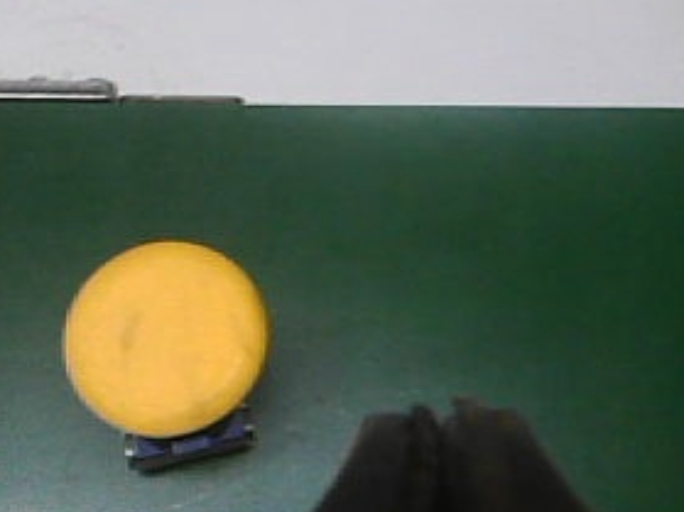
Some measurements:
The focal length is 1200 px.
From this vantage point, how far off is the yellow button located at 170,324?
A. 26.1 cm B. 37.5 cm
A
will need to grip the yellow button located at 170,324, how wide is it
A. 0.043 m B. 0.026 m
A
